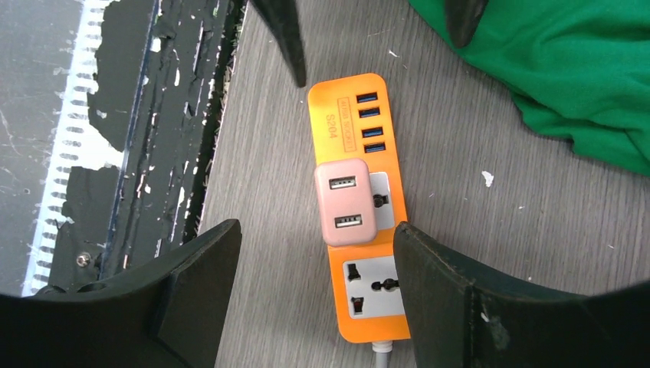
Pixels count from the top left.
In this image, the depth of the spot at (616,284) is roughly 199 mm.
The distance separating the spot at (616,284) and the spot at (79,105) is roughly 397 mm.
Relative to the camera, the spot at (40,22) sits at a depth of 273 mm.
The spot at (468,145) and the spot at (254,121) are 149 mm apart.
The camera sees the spot at (254,121) at a depth of 242 mm.
